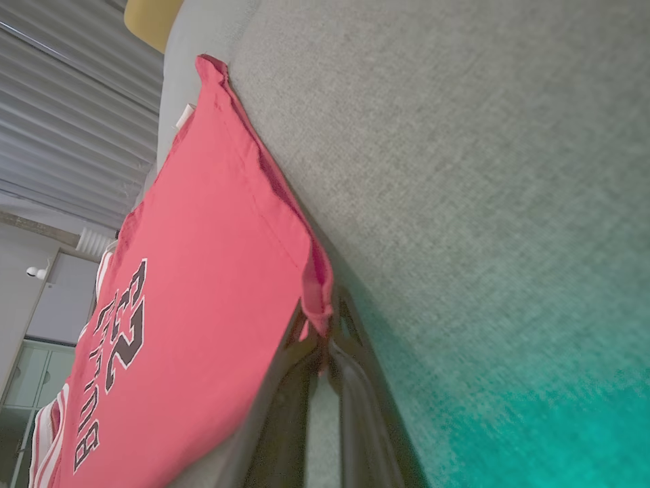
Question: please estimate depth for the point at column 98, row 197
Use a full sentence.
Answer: The point at column 98, row 197 lies at roughly 352.6 centimeters from the camera.

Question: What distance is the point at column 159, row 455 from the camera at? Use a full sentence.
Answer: The point at column 159, row 455 appears at a camera distance of 15.2 centimeters.

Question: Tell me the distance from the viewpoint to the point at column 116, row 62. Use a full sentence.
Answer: Along the camera's viewing axis, the point at column 116, row 62 is 297.3 centimeters out.

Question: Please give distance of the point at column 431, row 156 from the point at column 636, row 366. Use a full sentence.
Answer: The point at column 431, row 156 and the point at column 636, row 366 are 7.0 centimeters apart.

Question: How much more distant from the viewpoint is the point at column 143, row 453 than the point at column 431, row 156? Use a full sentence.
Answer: With the point at column 431, row 156 set to zero depth, the point at column 143, row 453 sits at 6.2 centimeters.

